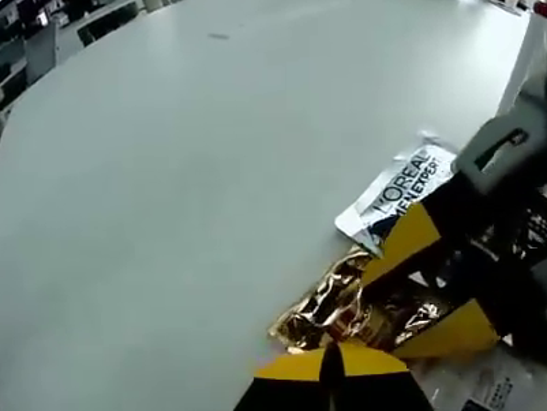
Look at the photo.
- Which object, the spot at (418, 262) or the spot at (175, 217), has more distance to the camera? Answer in a sentence.
- The spot at (175, 217) sits farther back.
- What depth does the camera see the spot at (107, 312) at? No need to be exact. Answer in a sentence.
- It's about 14 cm away.
- For the log: distance between the spot at (175, 217) and the spot at (435, 396)? No need to be exact. Tell me briefly.
- Close to 18 cm.
- Distance of the spot at (214, 179) from the lens? No need to be exact. Tell me briefly.
- Depth: 19 cm.
- Kindly provide the distance between the spot at (214, 179) and the spot at (418, 262). No need to be exact. Tell me briefly.
- About 14 cm apart.
